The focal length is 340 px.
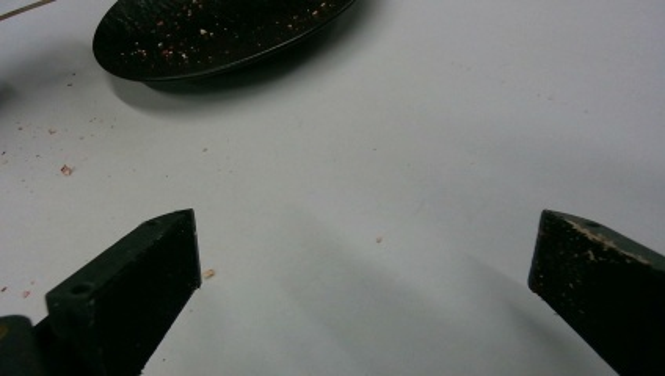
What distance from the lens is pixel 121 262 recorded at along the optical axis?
62mm

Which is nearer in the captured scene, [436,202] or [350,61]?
[436,202]

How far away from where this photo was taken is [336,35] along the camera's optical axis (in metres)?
0.219

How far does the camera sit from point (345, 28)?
0.221 metres

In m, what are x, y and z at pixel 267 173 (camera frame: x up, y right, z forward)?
(0.007, -0.030, 0.161)

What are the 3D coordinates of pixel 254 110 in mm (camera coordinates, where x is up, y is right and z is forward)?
(43, -43, 191)

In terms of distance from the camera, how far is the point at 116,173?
0.184 metres

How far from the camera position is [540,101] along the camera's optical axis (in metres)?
0.153

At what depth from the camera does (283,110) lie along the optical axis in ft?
0.609

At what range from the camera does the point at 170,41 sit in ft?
0.781

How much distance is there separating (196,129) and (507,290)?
17.0 centimetres

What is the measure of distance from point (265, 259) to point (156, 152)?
0.328 feet

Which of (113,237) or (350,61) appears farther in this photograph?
(350,61)

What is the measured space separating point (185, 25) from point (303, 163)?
169 mm

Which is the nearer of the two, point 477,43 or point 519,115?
point 519,115

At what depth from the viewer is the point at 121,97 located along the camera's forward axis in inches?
8.98

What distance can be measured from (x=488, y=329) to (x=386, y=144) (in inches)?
3.35
